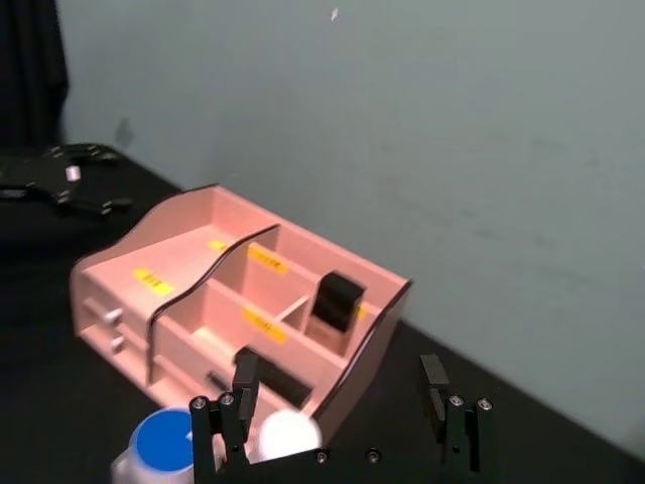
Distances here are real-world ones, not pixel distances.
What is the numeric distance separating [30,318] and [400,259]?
0.457 m

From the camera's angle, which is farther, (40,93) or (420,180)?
(40,93)

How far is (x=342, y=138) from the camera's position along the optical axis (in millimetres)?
570

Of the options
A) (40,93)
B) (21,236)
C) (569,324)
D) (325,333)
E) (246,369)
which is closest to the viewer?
(246,369)

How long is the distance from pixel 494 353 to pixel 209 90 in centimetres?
61.8

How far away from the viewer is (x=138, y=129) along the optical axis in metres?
0.838

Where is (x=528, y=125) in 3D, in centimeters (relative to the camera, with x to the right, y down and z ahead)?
(23.0, -12.9, 43.4)

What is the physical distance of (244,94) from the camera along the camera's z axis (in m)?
0.648

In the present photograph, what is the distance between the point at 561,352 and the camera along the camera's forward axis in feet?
1.583

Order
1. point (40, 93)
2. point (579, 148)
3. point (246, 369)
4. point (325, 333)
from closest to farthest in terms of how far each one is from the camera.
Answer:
point (246, 369) → point (325, 333) → point (579, 148) → point (40, 93)

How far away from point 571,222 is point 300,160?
376 millimetres

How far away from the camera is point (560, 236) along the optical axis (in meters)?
0.448

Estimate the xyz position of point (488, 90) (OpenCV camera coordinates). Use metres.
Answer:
(0.191, -0.172, 0.446)

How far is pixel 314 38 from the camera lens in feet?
1.803

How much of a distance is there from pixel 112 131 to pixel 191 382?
0.752 meters

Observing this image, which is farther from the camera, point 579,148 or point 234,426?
point 579,148

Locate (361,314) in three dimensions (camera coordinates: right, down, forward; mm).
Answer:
(39, 67, 371)

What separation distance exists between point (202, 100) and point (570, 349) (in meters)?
0.682

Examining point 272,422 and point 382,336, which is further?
point 382,336

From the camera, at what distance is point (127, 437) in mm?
337

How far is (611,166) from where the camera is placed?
1.320 feet

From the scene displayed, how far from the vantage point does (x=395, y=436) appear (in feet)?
1.312

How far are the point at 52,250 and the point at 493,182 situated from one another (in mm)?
578
